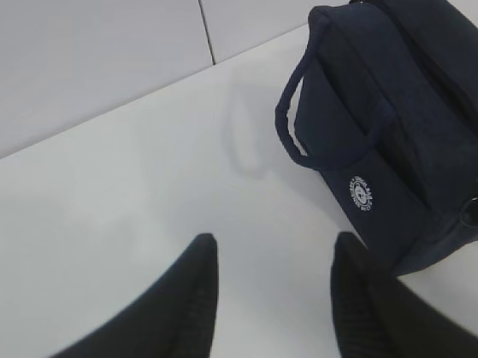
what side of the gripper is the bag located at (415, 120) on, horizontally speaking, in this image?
right
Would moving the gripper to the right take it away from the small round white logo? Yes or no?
no
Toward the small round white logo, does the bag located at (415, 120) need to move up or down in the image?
down
